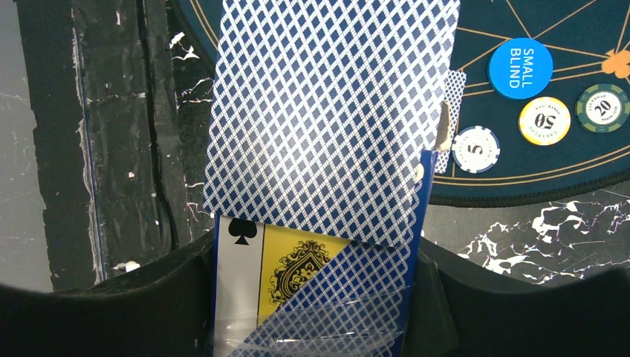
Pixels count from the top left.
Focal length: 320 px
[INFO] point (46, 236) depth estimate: 0.317 metres
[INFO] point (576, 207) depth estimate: 0.272 metres
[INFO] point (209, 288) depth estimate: 0.102 metres
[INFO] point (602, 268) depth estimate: 0.273 metres
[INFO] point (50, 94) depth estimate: 0.312 metres
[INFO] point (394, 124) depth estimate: 0.089 metres
